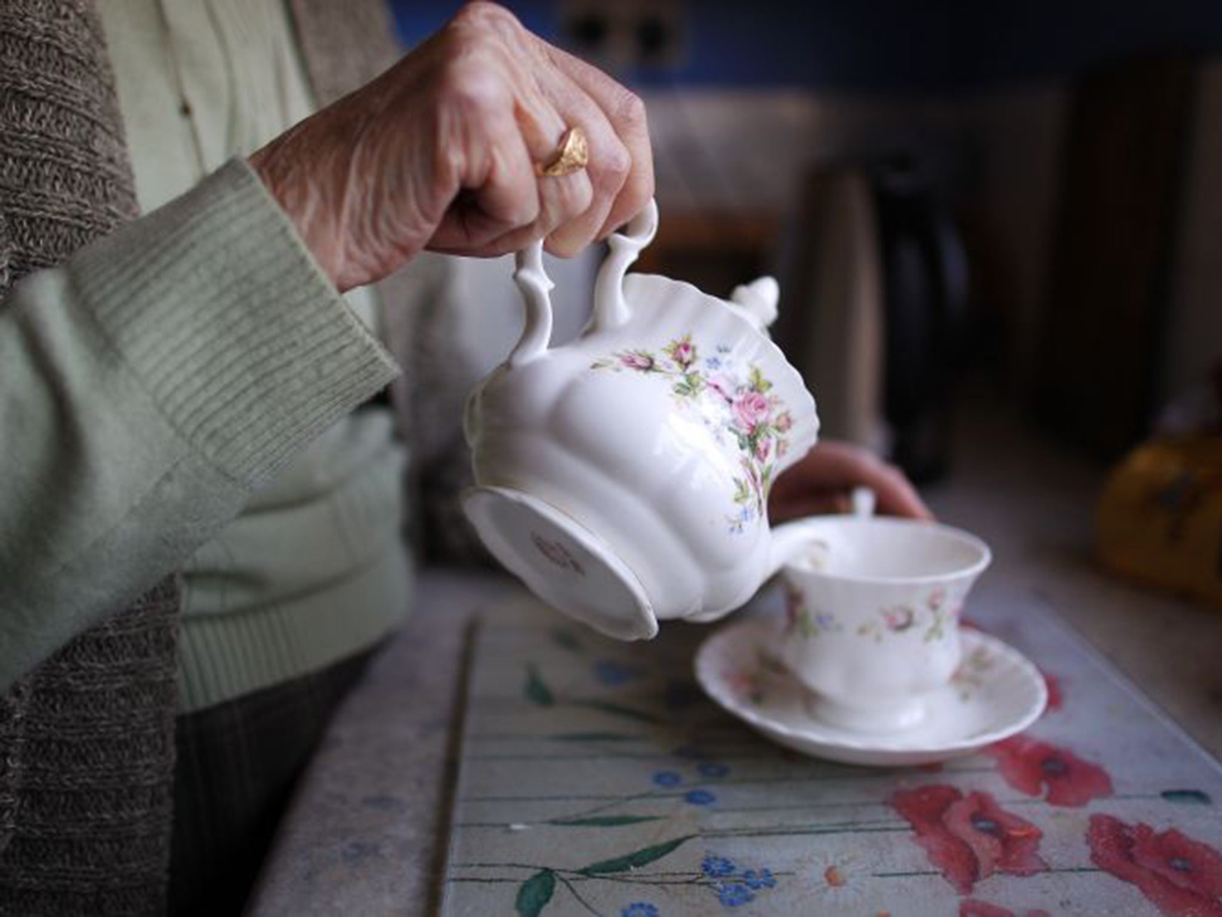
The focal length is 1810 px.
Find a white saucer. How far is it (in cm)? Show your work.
Location: (945, 725)
Endpoints: (700, 683), (1040, 713)
Size in the image = √((1040 − 700)² + (713 − 683)²) = 341 px
Actual size ≈ 14.6 cm
Depth = focal length × actual size / size in the image = 1810 × 14.6 / 341 = 77.5 cm
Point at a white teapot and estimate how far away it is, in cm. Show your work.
Location: (639, 449)
Endpoints: (610, 632), (654, 207)
Size in the image = √((654 − 610)² + (632 − 207)²) = 427 px
Actual size ≈ 14.8 cm
Depth = focal length × actual size / size in the image = 1810 × 14.8 / 427 = 62.7 cm
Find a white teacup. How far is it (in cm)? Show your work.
Location: (876, 617)
Endpoints: (840, 724), (908, 521)
Size in the image = √((908 − 840)² + (724 − 521)²) = 214 px
Actual size ≈ 8.8 cm
Depth = focal length × actual size / size in the image = 1810 × 8.8 / 214 = 74.4 cm
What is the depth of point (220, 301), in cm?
59.1
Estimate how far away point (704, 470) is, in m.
0.616
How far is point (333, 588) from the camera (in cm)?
86.6
